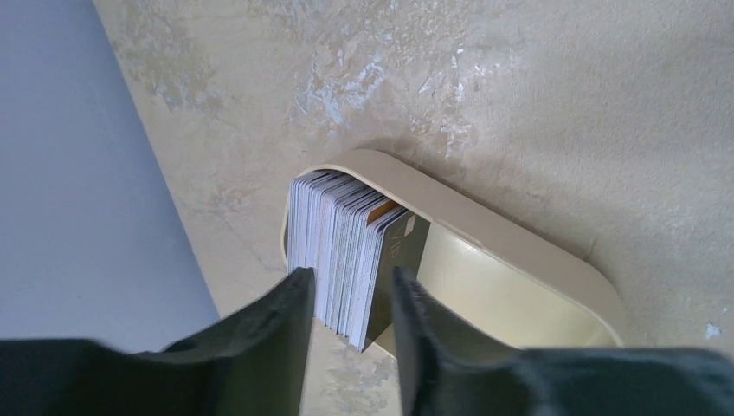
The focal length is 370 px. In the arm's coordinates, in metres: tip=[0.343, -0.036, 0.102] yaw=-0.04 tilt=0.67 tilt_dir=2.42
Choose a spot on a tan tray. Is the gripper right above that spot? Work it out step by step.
Tan tray: at (524, 290)
Spot straight below the gripper: (395, 239)
Error right in the picture ≈ 0.055 m
Error up in the picture ≈ -0.042 m
Picture right, in the arm's axes = (cos(yaw), sin(yaw)) = (cos(-0.04), sin(-0.04)) = (0.999, -0.040)
Picture up, in the arm's axes = (-sin(yaw), cos(yaw)) = (0.040, 0.999)
Move = error right × picture right + error up × picture up = 0.055 × (0.999, -0.040) + (-0.042) × (0.040, 0.999) = (0.053, -0.044) m
Target = tip + move = (0.343, -0.036) + (0.053, -0.044) = (0.396, -0.080) m
Length of the move = √(0.053² + (-0.044)²) = 0.069 m
Lined up (within 0.02 m)? 0.069 ≥ 0.02, so no
